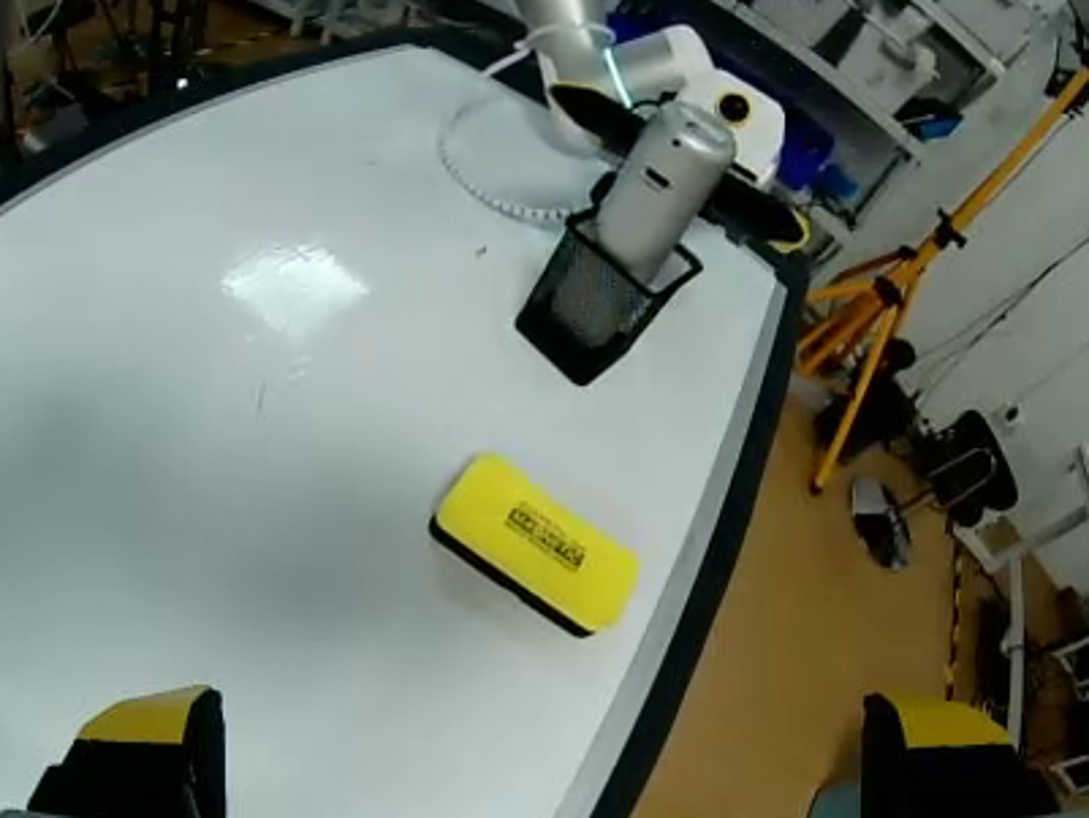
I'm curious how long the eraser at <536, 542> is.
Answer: Around 111mm, longest side.
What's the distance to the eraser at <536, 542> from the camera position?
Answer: Around 294mm.
